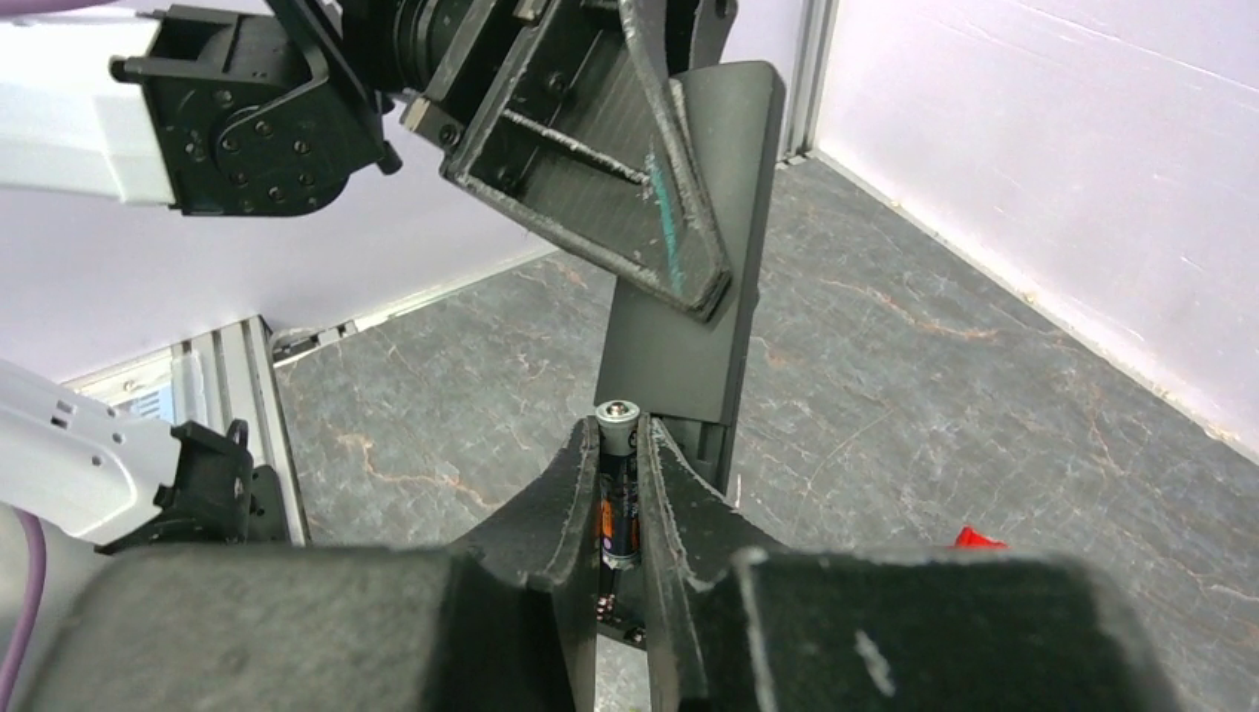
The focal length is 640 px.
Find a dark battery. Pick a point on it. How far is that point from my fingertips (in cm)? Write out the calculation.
Where the fingertips would meet: at (620, 431), depth ≈ 14.9 cm
Dark battery: at (618, 414), depth ≈ 14.6 cm
Ahead = object depth − fingertip depth = 14.6 − 14.9 = -0.3 cm
Right of the fingertips ≈ 0.0 cm
Down from the fingertips ≈ -0.4 cm
Distance = √(ahead² + right² + down²) = √((-0.3)² + 0.0² + (-0.4)²) = 0.5 cm
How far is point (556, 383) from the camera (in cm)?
61.6
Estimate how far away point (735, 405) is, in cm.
15.4
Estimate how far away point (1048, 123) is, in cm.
59.6
